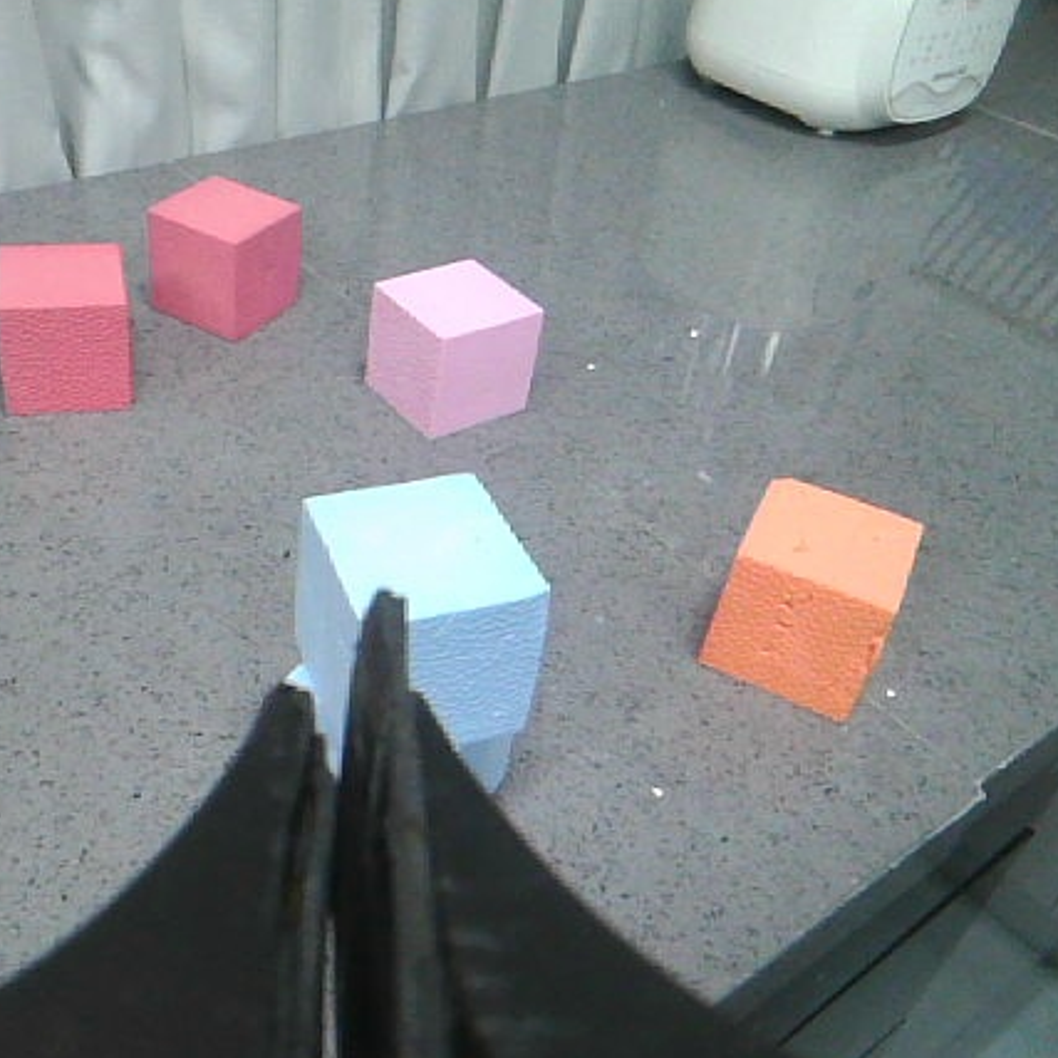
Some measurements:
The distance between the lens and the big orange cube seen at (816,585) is 44.7 centimetres.
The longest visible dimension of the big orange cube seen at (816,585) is 8.3 centimetres.
